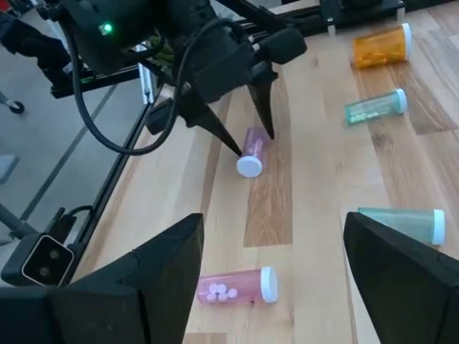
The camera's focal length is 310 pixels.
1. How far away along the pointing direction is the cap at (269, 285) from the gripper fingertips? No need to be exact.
9 cm
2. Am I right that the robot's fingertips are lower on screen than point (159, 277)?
No
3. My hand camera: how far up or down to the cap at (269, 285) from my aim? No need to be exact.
Down: 10 cm
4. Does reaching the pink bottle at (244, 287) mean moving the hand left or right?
Left
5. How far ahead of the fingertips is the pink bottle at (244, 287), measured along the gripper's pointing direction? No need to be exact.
10 cm
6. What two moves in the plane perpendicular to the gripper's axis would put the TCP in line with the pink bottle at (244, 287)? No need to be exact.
Left: 1 cm; down: 11 cm
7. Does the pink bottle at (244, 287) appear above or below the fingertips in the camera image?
Below
